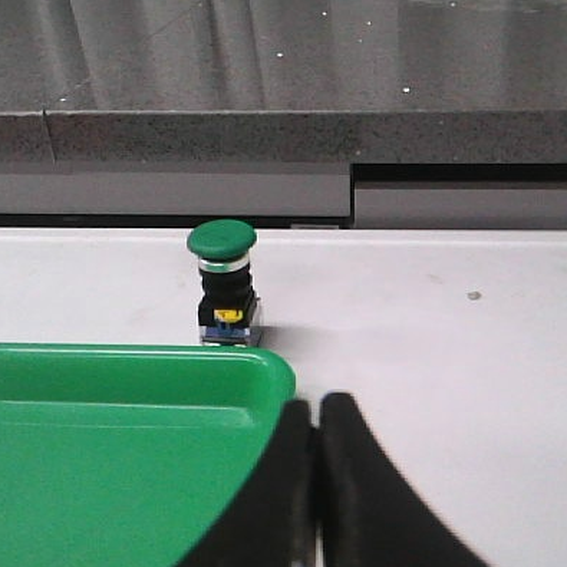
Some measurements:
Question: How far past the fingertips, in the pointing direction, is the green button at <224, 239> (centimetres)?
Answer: 26.5 centimeters.

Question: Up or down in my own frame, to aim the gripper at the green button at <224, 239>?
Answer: Down.

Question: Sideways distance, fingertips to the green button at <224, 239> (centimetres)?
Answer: 5.2 centimeters left.

